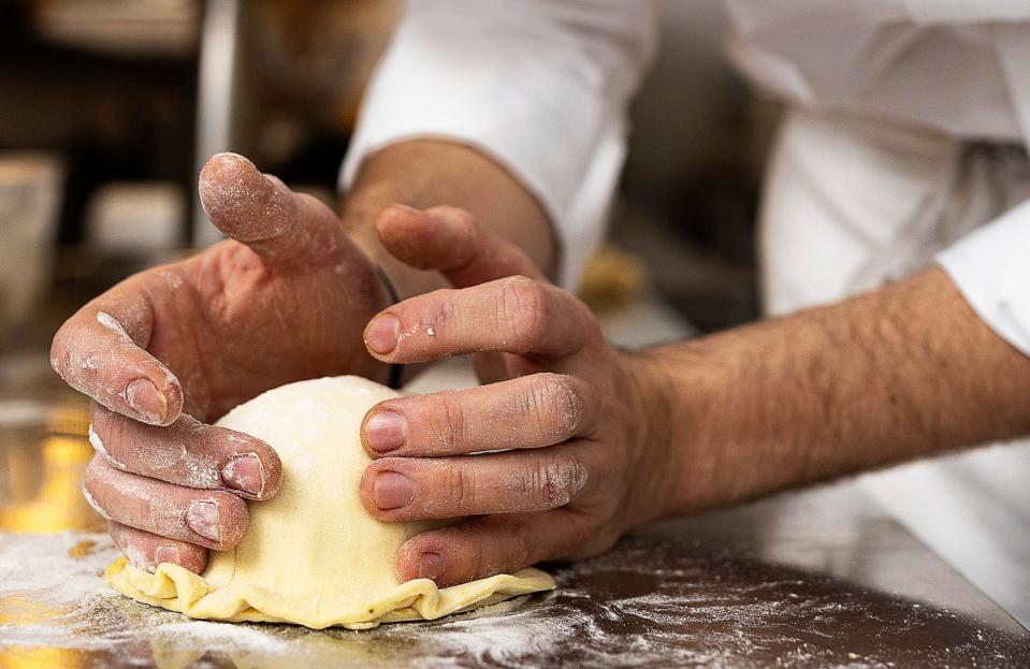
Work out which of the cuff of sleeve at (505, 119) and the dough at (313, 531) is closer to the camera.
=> dough
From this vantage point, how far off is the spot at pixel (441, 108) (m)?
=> 0.730
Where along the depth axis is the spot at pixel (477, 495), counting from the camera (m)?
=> 0.496
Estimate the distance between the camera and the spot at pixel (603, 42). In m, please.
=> 0.799
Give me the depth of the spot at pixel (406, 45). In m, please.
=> 0.779
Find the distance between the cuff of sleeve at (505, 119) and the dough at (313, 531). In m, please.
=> 0.284
